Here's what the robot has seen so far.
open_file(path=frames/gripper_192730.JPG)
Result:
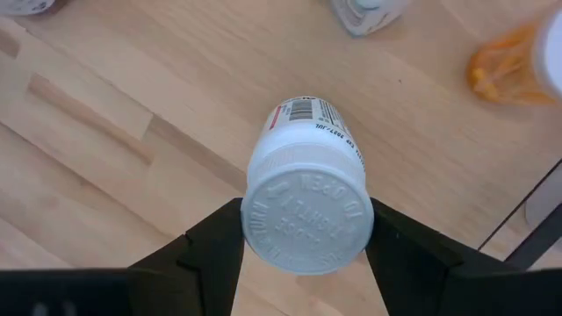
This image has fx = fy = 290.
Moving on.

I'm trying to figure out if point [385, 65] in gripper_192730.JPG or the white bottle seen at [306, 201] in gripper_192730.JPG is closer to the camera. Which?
The white bottle seen at [306, 201] in gripper_192730.JPG
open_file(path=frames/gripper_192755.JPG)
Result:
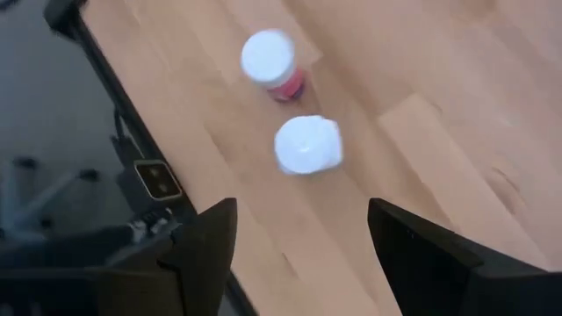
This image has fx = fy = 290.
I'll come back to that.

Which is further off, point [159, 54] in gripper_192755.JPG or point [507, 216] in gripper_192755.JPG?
Point [159, 54] in gripper_192755.JPG
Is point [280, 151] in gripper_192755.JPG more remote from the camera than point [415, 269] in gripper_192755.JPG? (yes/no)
Yes
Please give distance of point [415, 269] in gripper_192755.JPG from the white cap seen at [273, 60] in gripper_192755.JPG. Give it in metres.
0.168 meters
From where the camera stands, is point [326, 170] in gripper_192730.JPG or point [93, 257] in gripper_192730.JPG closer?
Point [326, 170] in gripper_192730.JPG
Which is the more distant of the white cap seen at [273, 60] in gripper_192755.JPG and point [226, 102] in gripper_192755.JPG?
Point [226, 102] in gripper_192755.JPG
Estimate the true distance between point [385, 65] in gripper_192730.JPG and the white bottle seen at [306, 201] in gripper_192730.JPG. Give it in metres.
0.131 meters
